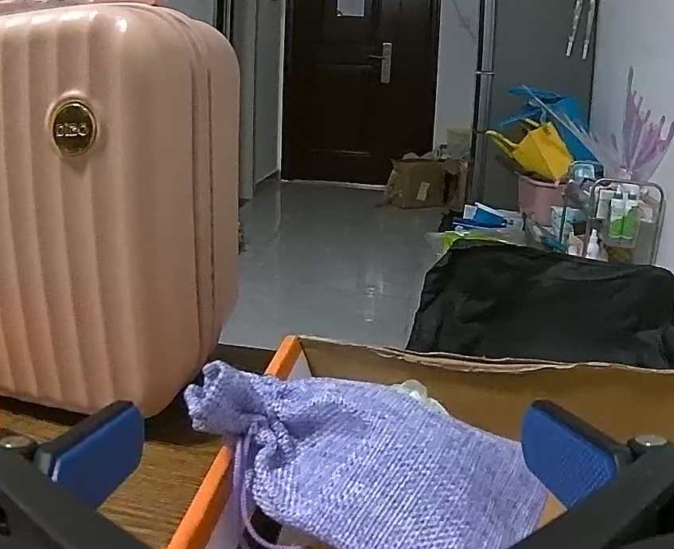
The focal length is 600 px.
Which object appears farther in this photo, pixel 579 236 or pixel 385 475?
pixel 579 236

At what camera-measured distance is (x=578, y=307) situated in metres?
1.021

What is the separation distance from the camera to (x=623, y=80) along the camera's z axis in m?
2.102

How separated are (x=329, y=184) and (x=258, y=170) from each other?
2.039 feet

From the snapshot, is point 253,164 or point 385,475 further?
point 253,164

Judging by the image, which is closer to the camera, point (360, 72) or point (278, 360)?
point (278, 360)

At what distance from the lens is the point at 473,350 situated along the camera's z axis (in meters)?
1.068

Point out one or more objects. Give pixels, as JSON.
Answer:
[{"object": "wooden table", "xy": [146, 484]}]

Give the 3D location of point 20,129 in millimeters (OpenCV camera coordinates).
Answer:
(-160, -72, 264)

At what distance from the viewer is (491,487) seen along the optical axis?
6.93 inches

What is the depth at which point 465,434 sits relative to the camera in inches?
7.60

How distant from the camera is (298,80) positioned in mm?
4490

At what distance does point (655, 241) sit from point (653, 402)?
1689 mm

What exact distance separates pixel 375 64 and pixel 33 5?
14.183ft

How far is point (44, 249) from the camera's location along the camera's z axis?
0.935 ft

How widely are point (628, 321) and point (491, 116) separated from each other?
1.870 m

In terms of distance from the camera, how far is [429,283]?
106.0 cm

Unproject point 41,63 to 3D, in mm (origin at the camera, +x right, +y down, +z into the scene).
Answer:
(-144, -102, 252)
